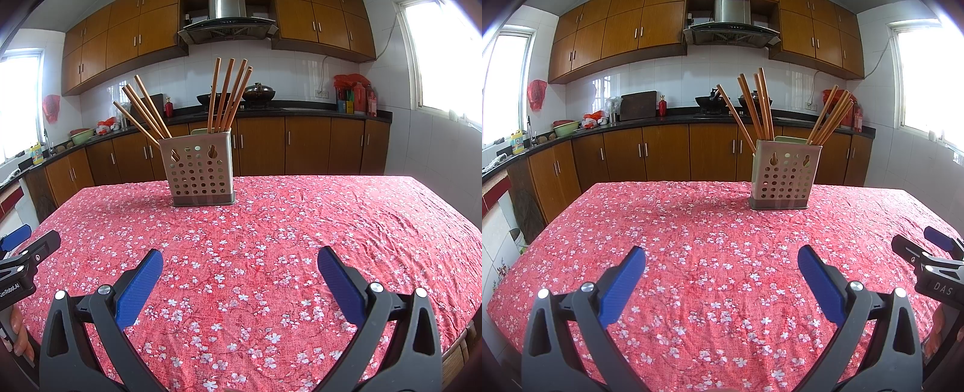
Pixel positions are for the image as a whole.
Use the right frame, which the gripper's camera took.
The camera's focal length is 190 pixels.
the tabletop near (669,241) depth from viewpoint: 0.9 ft
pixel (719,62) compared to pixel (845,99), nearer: pixel (845,99)
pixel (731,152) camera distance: 4.8 ft
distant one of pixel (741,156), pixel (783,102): pixel (783,102)
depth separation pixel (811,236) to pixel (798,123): 3.6 ft
